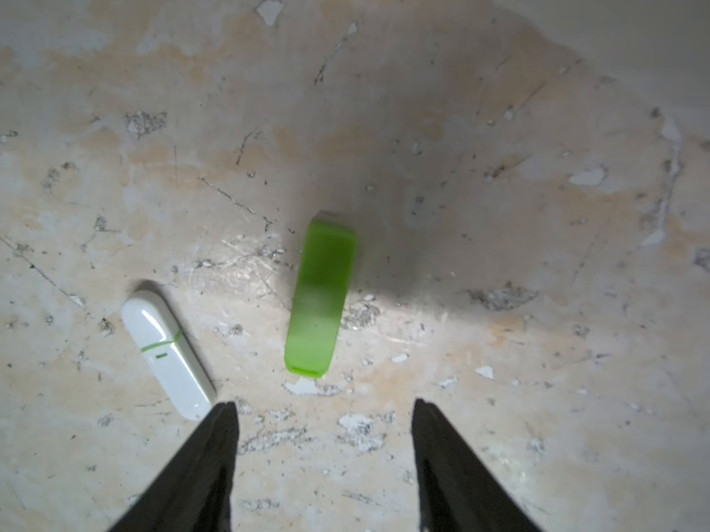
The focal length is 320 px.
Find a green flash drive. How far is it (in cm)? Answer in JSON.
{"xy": [318, 296], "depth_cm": 11.2}
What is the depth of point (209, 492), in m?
0.079
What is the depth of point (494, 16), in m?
0.089
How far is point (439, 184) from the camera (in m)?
0.106
